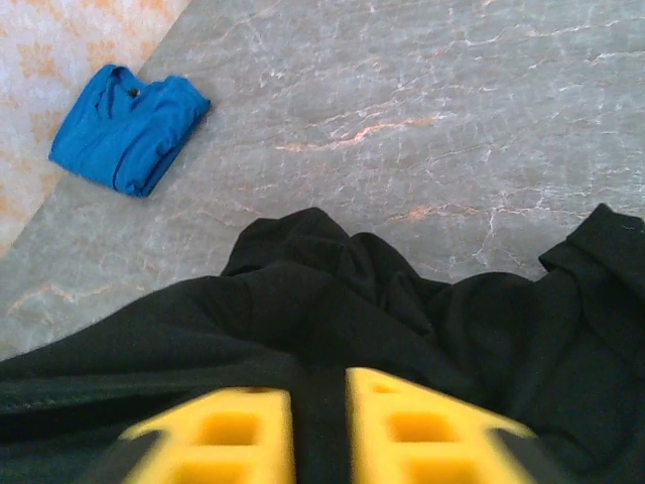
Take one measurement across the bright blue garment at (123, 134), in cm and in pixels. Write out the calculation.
Real span ≈ 16.0 cm
Edges: (94, 181), (156, 82)
Span in pixels = √((156 - 94)² + (181 - 82)²) = 117 px
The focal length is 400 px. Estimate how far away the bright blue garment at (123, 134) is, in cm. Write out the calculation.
Distance = focal length × real span / span in pixels = 400 × 16.0 / 117 = 54.7 cm
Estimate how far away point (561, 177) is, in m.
0.307
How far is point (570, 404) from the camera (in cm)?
22.7
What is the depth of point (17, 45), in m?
0.553
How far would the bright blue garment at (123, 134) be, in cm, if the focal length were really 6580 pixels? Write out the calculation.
Distance = focal length × real span / span in pixels = 6580 × 16.0 / 117 = 899.8 cm
